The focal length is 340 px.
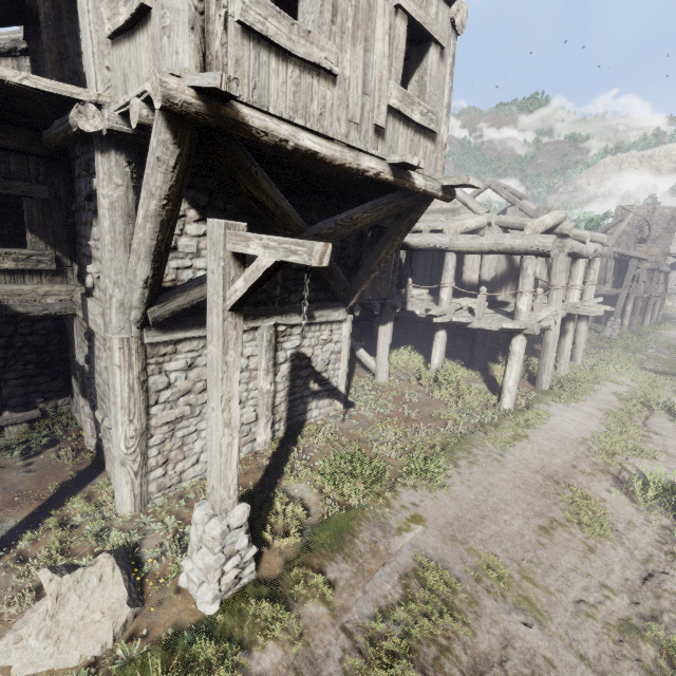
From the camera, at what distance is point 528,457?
7320 millimetres

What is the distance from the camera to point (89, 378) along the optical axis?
6613mm

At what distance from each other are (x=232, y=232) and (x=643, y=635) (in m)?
6.68

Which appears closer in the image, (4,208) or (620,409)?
(4,208)

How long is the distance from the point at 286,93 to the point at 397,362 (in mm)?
10211

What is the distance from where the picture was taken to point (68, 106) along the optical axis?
423cm

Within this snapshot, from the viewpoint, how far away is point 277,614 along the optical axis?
4.16 metres

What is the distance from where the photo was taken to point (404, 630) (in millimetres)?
4047

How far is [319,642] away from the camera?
3.87 meters

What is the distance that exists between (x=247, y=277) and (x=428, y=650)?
15.2ft

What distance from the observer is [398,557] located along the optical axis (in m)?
4.92

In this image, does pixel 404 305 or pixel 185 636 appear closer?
pixel 185 636

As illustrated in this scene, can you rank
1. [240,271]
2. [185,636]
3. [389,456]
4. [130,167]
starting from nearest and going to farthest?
[240,271] → [185,636] → [130,167] → [389,456]

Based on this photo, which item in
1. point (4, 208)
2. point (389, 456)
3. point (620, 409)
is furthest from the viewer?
point (620, 409)

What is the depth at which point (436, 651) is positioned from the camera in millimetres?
3869

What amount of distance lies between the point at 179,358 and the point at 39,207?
370 cm

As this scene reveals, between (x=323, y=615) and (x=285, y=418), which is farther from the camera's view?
(x=285, y=418)

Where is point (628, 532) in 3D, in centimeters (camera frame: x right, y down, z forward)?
(482, 323, 559)

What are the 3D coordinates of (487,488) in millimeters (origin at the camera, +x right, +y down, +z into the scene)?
(2810, 2830, 6355)

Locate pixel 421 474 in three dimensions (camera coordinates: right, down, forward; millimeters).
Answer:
(1577, 2569, 6348)

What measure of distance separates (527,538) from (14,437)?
428 inches

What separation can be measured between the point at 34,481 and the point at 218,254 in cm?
676

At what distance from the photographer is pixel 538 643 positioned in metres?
3.98
